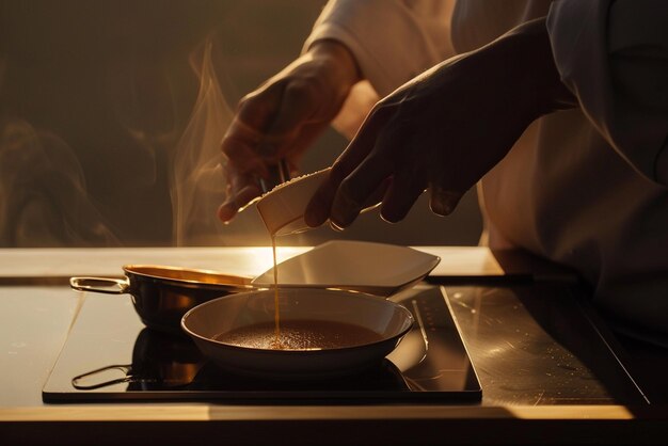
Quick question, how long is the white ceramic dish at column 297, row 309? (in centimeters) 21 centimeters
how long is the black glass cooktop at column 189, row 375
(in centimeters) 37 centimeters
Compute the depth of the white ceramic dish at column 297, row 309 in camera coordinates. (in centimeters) 133 centimeters
